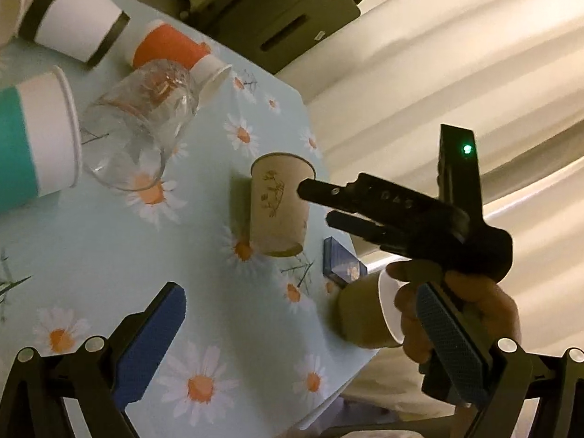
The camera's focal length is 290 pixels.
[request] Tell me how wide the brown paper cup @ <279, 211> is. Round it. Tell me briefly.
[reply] The width across the brown paper cup @ <279, 211> works out to 0.05 metres.
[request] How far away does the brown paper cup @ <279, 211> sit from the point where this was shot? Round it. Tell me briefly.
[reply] In camera coordinates, the brown paper cup @ <279, 211> has a depth of 0.26 metres.
